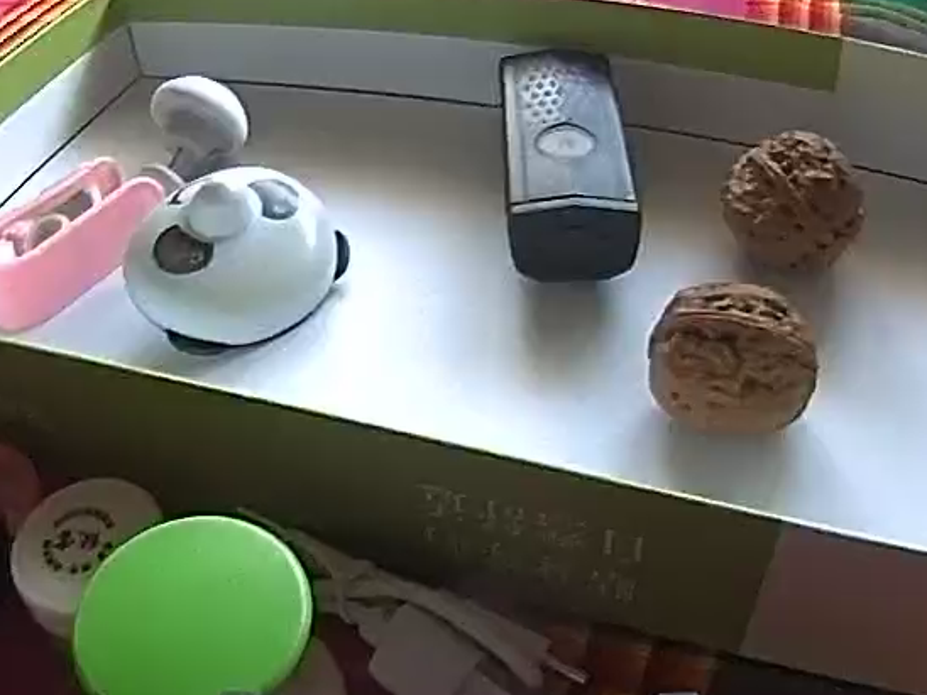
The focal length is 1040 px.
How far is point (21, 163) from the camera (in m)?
0.253
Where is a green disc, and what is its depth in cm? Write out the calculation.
Location: (198, 611)
Opposite edges: (80, 676), (300, 565)
Apparent size = sqrt((300 - 80)^2 + (676 - 565)^2) = 246 px
Physical size: about 3.3 cm
Distance from the camera = focal length * physical size / apparent size = 1040 * 3.3 / 246 = 14.0 cm
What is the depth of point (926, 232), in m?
0.219
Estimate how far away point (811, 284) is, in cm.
20.9
